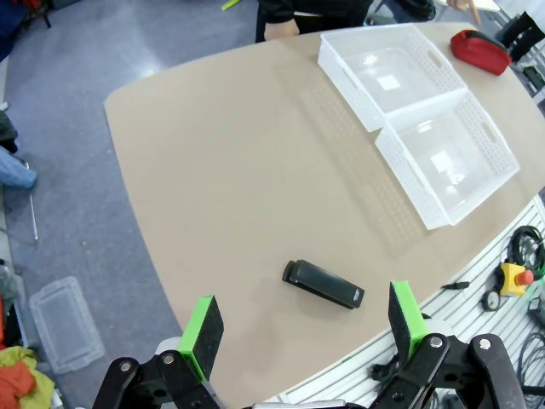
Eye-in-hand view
grip width for the stapler at pixel [324, 285] - 0.04m
the red stop button at pixel [514, 274] z-depth - 0.60m
estimated 3D distance, the stapler at pixel [324, 285] to the red stop button at pixel [514, 274] - 0.58m
longest extent of the stapler at pixel [324, 285] - 0.12m
